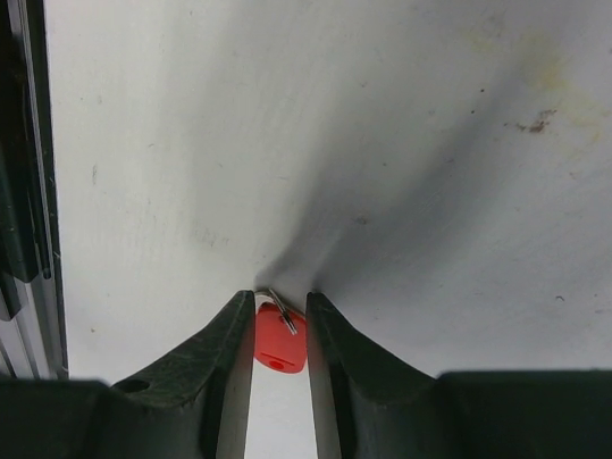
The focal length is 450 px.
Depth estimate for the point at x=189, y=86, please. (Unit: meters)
roughly 0.107 m
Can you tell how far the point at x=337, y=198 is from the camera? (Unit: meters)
roughly 0.115 m
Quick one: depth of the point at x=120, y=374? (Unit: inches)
roughly 11.5 in
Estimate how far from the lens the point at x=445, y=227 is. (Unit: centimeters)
roughly 11.0 cm
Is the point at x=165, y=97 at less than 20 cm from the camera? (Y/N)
Y
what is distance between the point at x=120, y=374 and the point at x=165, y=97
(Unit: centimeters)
roughly 24.0 cm
